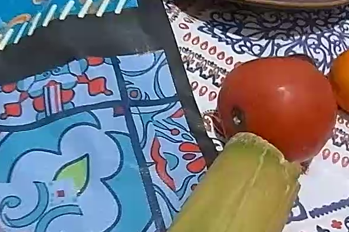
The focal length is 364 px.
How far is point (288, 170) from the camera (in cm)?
12.2
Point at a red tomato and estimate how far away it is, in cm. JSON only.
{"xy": [277, 106], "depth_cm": 13.1}
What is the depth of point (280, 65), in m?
0.140
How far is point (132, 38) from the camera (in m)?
0.178
